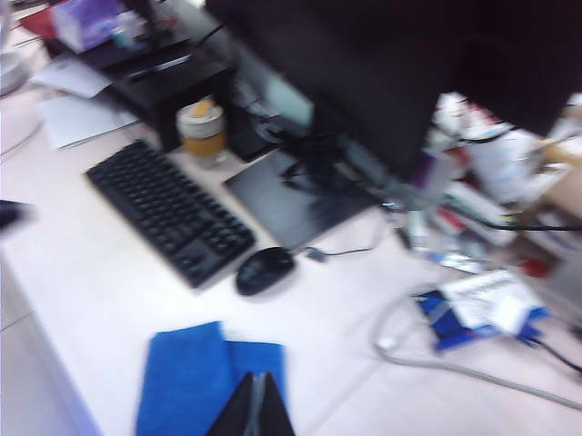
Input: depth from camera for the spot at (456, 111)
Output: 79.6 cm
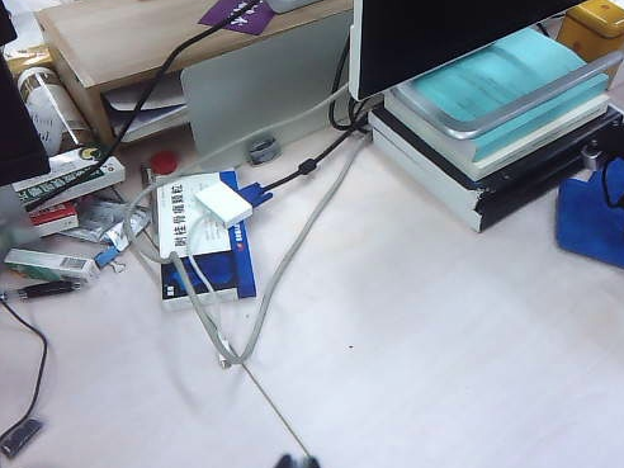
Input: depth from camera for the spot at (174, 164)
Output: 77.6 cm
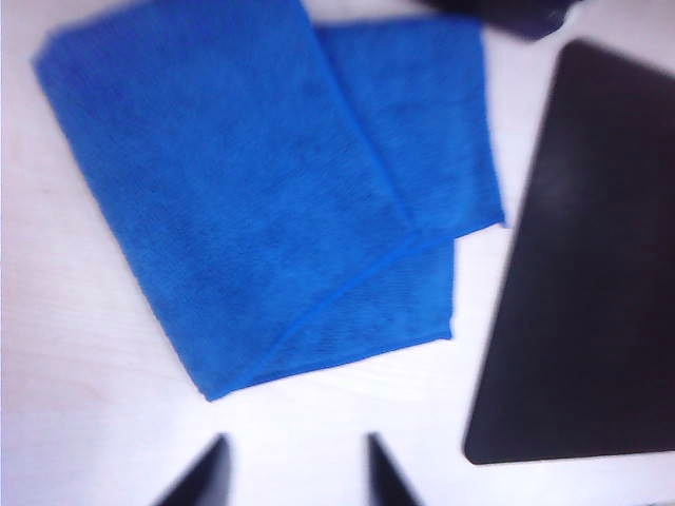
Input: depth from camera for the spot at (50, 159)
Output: 20.2 cm
